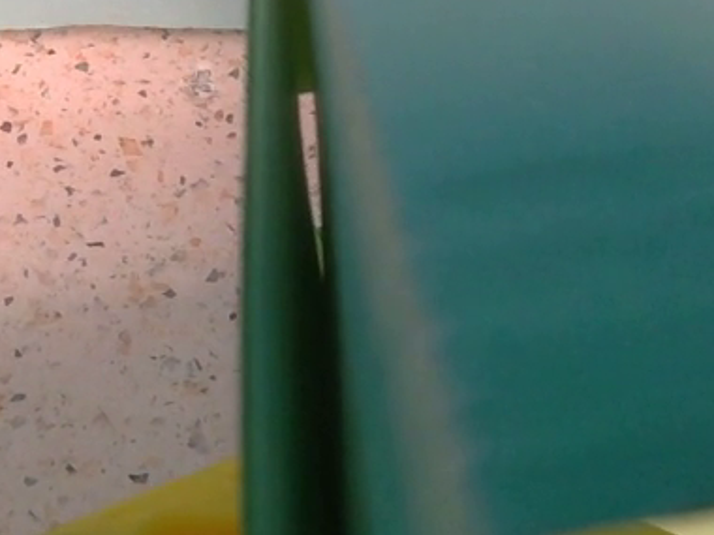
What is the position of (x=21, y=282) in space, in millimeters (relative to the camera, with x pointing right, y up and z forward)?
(-63, -3, 138)

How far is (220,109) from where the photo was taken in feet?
0.485

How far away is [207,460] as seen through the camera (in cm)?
12.9

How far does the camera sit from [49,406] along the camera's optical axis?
0.431ft

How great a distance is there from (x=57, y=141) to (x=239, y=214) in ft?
0.134

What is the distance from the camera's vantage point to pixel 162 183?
0.143 m

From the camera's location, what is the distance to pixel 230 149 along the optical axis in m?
0.145

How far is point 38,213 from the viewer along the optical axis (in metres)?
0.141

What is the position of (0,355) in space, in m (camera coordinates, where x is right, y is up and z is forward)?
(-0.065, -0.016, 0.134)

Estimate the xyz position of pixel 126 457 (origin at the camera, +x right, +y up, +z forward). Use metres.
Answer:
(-0.040, -0.033, 0.129)

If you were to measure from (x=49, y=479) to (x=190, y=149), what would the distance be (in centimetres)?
6.6

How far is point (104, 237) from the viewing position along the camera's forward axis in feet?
0.460

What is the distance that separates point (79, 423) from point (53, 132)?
59 millimetres

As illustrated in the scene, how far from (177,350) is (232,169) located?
0.120ft

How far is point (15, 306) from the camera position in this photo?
13.6 cm

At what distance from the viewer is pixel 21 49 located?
0.152m
